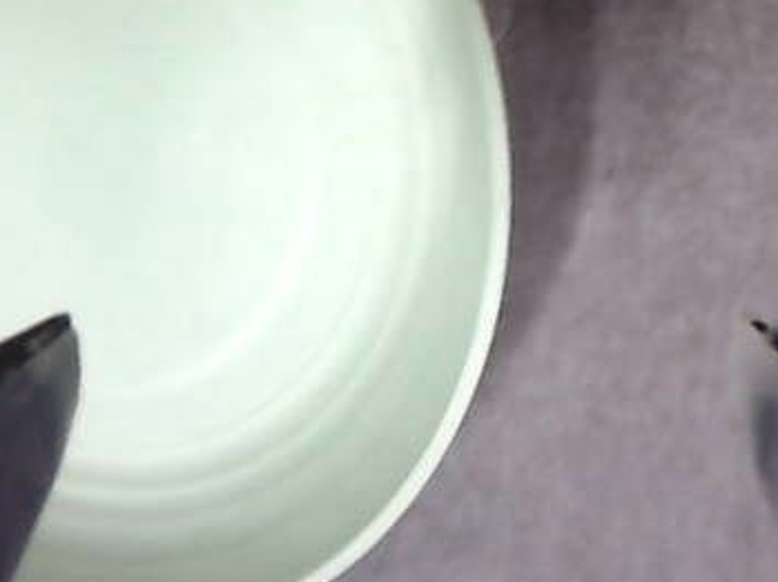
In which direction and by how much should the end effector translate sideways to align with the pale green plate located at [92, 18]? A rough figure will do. Left 7cm.
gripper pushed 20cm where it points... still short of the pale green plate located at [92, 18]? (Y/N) N.
